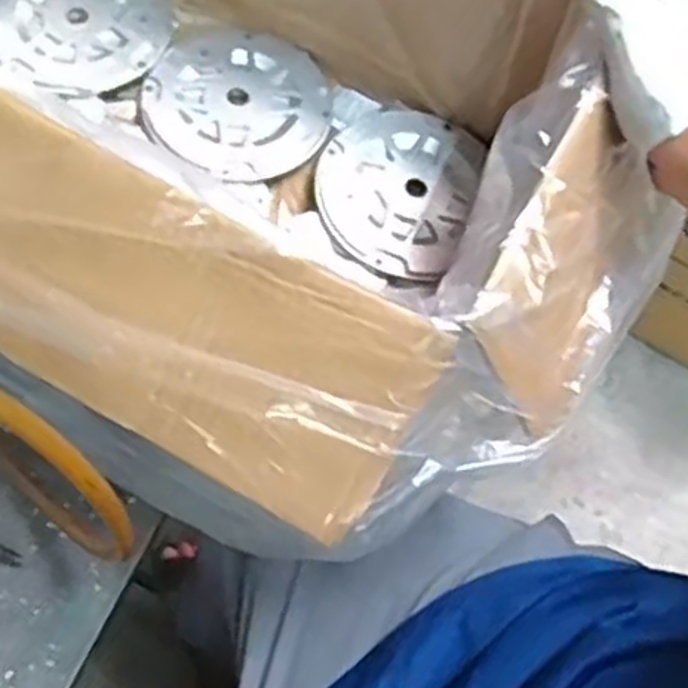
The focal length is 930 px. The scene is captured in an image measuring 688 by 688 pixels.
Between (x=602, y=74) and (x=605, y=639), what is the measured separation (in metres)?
0.29

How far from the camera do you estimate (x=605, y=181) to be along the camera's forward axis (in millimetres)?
501

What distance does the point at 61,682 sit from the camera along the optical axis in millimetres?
546

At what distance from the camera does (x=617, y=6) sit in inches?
18.36

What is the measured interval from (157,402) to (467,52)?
13.10 inches

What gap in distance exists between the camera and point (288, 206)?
26.13 inches

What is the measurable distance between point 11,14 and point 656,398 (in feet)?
3.45

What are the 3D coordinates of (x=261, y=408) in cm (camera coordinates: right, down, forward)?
(-3.9, 3.0, 43.0)

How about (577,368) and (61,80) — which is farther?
(61,80)

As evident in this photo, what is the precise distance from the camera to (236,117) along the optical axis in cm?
67.1

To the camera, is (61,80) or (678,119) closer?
(678,119)

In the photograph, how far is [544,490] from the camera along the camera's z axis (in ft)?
4.29

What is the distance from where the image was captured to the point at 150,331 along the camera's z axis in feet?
1.43

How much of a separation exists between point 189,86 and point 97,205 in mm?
271

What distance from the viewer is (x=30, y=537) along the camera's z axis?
1.889ft

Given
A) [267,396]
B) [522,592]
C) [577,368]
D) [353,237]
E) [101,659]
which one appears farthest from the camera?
[101,659]

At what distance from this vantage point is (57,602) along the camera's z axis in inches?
22.25

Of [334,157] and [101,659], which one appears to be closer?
[334,157]

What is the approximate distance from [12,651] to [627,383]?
3.453 ft

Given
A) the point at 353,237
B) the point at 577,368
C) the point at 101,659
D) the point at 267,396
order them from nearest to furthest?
1. the point at 267,396
2. the point at 577,368
3. the point at 353,237
4. the point at 101,659

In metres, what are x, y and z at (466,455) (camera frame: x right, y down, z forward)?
(0.058, 0.054, 0.449)

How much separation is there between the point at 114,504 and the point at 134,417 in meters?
0.06

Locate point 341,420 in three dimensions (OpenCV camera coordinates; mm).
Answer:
(-1, 35, 425)
